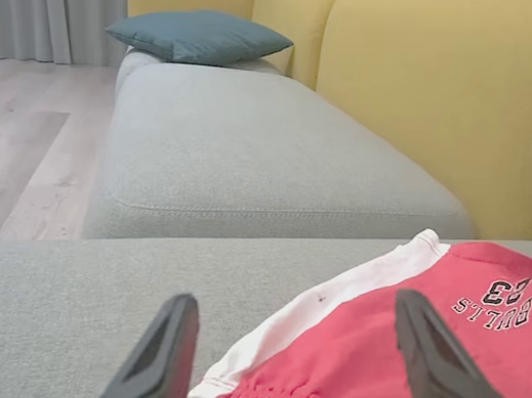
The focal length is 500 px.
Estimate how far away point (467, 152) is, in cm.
84.4
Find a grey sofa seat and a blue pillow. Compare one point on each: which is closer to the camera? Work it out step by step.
Grey sofa seat: pixel (236, 157), depth ≈ 74.1 cm
Blue pillow: pixel (204, 36), depth ≈ 161.5 cm
Depths: 74.1 < 161.5
Closer to the camera: grey sofa seat
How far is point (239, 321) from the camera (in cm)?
34.6
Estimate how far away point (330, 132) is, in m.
0.958
